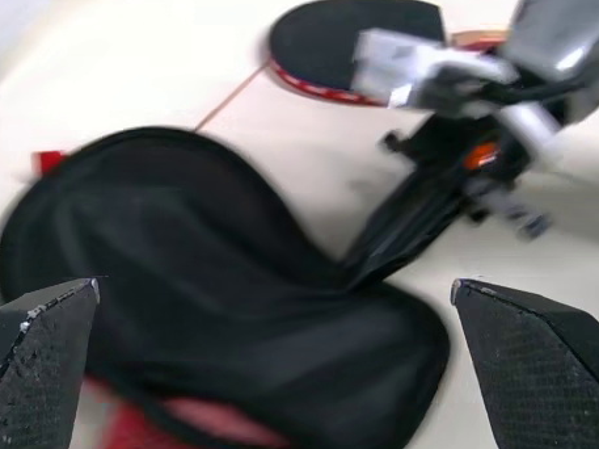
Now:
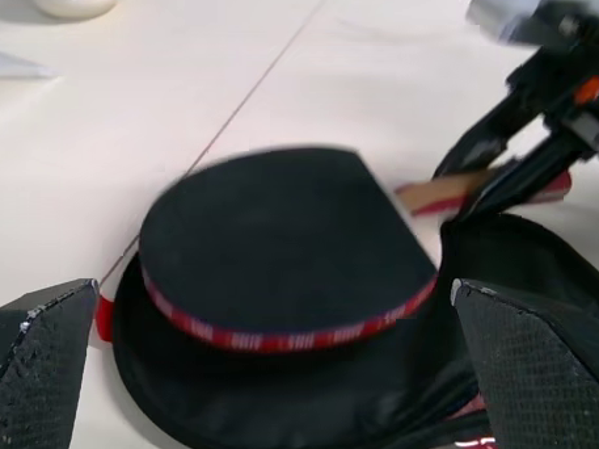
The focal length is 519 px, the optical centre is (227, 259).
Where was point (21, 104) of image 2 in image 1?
[99, 15]
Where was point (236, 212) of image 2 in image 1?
moved
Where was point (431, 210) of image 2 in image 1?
moved
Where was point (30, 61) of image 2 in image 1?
out of view
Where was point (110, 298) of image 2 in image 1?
hidden
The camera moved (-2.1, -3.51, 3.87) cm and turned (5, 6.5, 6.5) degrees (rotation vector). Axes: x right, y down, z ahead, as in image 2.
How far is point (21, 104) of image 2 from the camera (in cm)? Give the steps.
Same point in image 1: (99, 15)
Lens distortion: small
Corrected for the turn = (99, 15) rotated by (-5, -6.5, -6.5) degrees = (16, 79)
Shift in y = 79 - 104 = -25 px
Pixels from centre = 79 - 259 = -180 px
Depth = (focal length * move down - pixels from centre * move ahead) / shift = (519 * (-3.51) - (-180) * 3.87) / (-25) = (-1821.69 - (-696.6)) / (-25) = -1125.09 / (-25) = 45.0 cm
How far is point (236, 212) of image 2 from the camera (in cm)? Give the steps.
Same point in image 1: it moved, so can't triangulate
Depth by eye: about 29.4 cm
